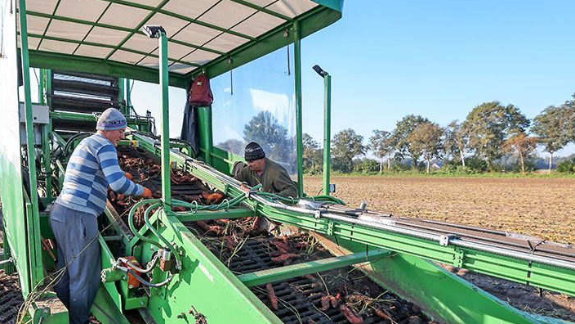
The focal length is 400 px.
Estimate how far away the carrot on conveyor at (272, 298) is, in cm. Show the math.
Opposite edges: (268, 283), (276, 310)
Physical size ≈ 19.7 cm
Size in pixels = sqrt((276 - 268)^2 + (310 - 283)^2) = 28 px
Distance from the camera = focal length * physical size / size in pixels = 400 * 19.7 / 28 = 281.4 cm
